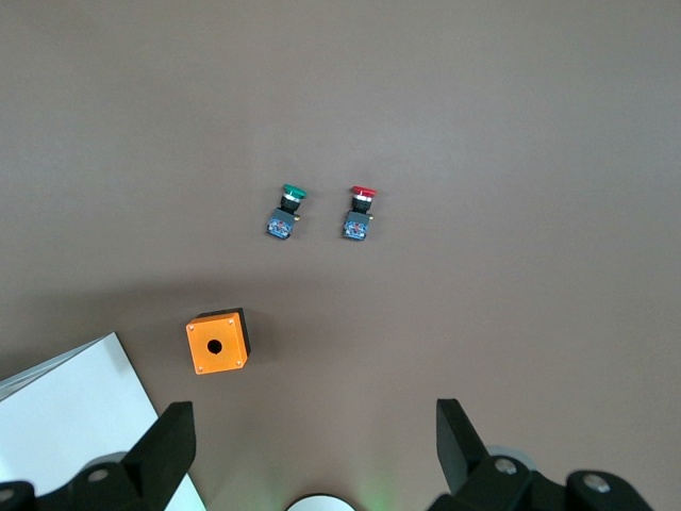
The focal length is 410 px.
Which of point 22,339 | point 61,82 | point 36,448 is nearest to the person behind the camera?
point 36,448

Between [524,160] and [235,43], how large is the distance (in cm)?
47.4

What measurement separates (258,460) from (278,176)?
1.578 ft

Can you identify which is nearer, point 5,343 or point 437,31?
point 437,31

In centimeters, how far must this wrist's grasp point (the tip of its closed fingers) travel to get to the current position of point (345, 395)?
55.4

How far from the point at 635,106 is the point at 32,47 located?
0.915m

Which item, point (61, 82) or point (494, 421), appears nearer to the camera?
point (61, 82)

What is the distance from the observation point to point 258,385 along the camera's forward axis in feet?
2.244

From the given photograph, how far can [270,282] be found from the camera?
660 millimetres

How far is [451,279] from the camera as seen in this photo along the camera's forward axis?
665 millimetres

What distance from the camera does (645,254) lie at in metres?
0.667

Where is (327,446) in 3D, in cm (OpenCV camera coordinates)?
(-2.7, 32.4, 70.2)

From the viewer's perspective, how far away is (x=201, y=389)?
68.2 centimetres

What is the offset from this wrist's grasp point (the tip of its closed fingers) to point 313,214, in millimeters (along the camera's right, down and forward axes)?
(-36, -127, 483)

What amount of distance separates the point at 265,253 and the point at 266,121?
203 millimetres

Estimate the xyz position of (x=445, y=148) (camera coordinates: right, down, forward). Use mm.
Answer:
(158, -168, 636)

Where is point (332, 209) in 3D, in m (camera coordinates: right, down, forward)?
(-0.016, -0.075, 0.646)

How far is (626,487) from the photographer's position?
0.096 metres

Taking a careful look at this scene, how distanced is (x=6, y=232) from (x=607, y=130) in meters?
0.952

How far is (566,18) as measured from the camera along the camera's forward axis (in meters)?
0.611

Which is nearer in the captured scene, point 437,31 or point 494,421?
point 437,31

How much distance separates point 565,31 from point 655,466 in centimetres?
75.0

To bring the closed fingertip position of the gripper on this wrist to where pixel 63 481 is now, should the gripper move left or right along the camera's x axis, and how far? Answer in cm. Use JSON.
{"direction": "left", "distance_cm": 30.0}

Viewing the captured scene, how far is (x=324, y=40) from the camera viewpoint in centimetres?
60.9

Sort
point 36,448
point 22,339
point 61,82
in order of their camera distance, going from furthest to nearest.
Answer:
1. point 22,339
2. point 61,82
3. point 36,448

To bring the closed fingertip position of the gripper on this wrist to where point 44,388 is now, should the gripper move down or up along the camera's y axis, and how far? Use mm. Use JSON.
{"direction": "down", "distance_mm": 93}

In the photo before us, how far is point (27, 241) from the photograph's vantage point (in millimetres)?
642
